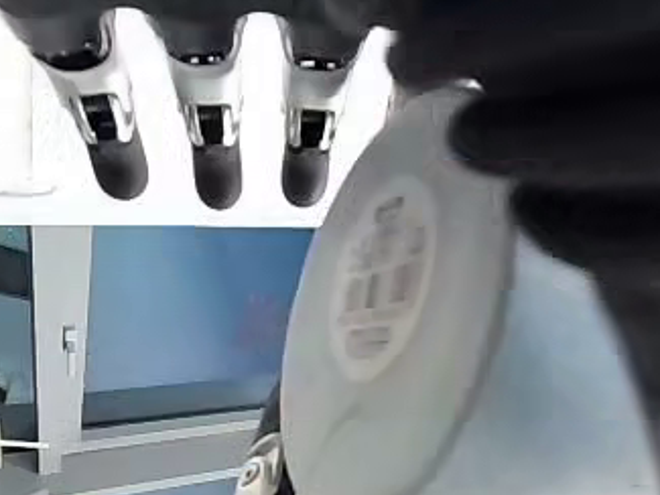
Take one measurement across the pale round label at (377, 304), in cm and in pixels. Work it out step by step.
True span ≈ 4.3 cm
Endpoints: (363, 380), (403, 177)
Span in pixels = √((403 − 363)² + (380 − 177)²) = 207 px
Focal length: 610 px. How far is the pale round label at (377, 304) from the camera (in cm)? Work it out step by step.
Distance from the camera = focal length × true span ÷ span in pixels = 610 × 4.3 ÷ 207 = 12.7 cm
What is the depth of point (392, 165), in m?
0.128
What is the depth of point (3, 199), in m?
0.856
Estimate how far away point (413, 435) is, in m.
0.111
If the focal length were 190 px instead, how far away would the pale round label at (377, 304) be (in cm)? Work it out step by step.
Distance from the camera = focal length × true span ÷ span in pixels = 190 × 4.3 ÷ 207 = 3.9 cm
